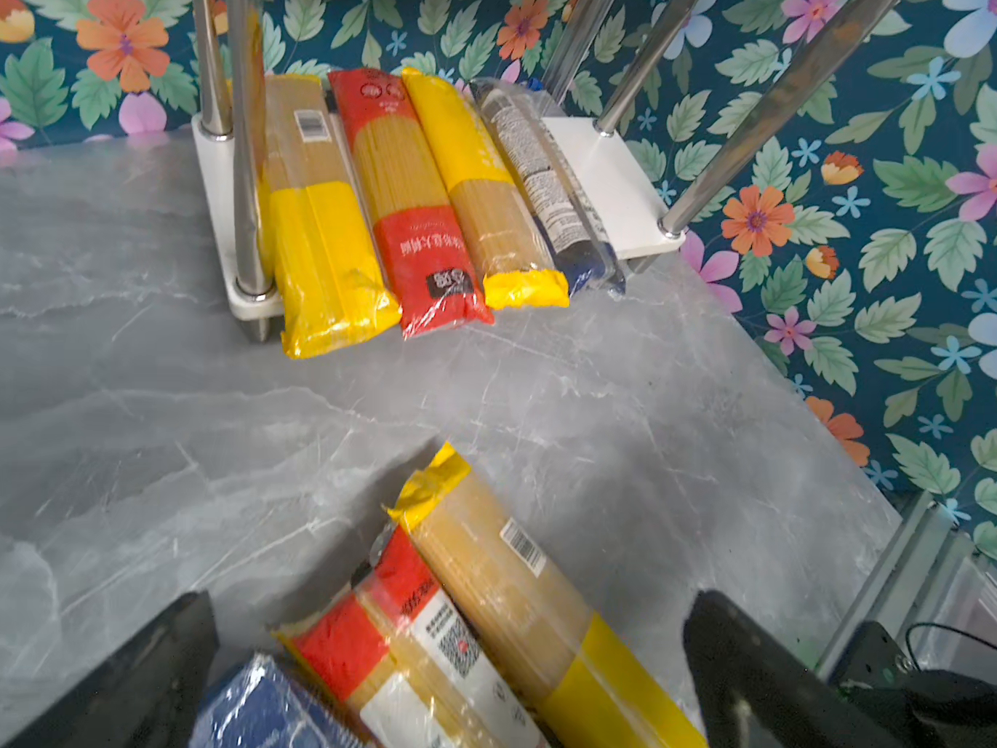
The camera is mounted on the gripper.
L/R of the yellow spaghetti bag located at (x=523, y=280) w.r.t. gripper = right
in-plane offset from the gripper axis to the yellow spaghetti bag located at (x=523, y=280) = 2 inches right; 2 inches down
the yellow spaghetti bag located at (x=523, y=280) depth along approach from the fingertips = 13 inches
